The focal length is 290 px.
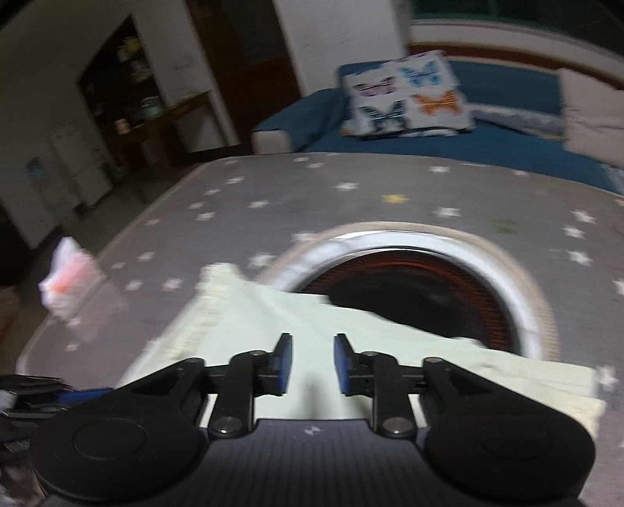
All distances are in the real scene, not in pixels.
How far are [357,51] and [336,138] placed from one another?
76.3 cm

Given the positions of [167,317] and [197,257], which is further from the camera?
[197,257]

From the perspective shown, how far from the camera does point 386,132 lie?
1.282 meters

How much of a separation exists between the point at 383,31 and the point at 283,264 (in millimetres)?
1848

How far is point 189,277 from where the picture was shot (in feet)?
1.187

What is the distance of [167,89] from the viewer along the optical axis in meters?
2.454

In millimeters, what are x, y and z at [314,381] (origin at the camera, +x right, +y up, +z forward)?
(2, -89, 220)

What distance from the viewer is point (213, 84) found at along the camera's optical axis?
7.199 ft

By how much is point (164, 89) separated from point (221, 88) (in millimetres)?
880

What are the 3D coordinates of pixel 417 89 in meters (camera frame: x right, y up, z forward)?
(0.536, 0.914, 1.202)

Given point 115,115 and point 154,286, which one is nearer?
point 154,286

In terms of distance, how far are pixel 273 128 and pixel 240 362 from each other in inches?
55.77

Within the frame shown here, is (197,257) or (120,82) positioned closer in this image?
(197,257)

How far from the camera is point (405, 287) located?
27.0cm

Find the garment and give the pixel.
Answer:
[273, 328]

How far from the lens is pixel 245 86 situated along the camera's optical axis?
2.122m

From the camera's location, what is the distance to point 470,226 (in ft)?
0.984

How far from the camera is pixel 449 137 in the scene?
1203mm
